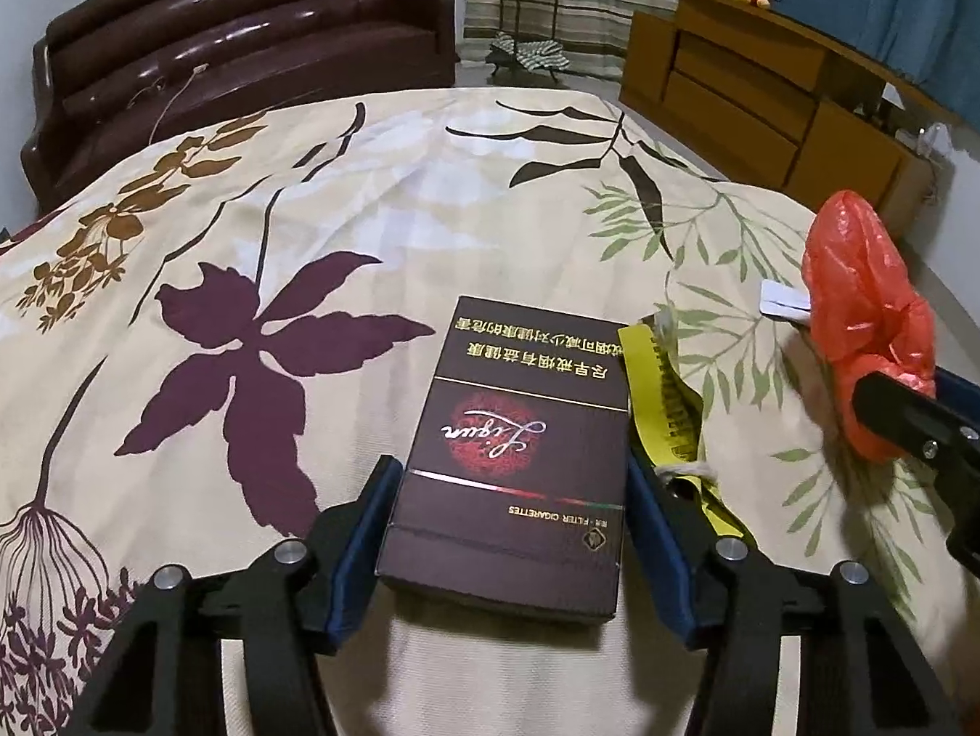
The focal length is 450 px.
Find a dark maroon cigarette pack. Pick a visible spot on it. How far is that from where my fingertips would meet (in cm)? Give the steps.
Where the fingertips would meet: pixel (509, 469), depth ≈ 13.1 cm
Dark maroon cigarette pack: pixel (509, 508), depth ≈ 9.9 cm
Ahead = object depth - fingertip depth = 9.9 - 13.1 = -3.2 cm
Right of the fingertips ≈ 0.0 cm
Down from the fingertips ≈ 0.1 cm
Straight-line distance = sqrt(ahead^2 + right^2 + down^2) = sqrt((-3.2)^2 + 0.0^2 + 0.1^2) = 3.2 cm
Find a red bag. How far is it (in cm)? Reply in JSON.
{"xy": [867, 318], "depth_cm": 11.4}
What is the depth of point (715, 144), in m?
1.449
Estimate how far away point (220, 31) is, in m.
1.276
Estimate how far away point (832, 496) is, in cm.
12.3
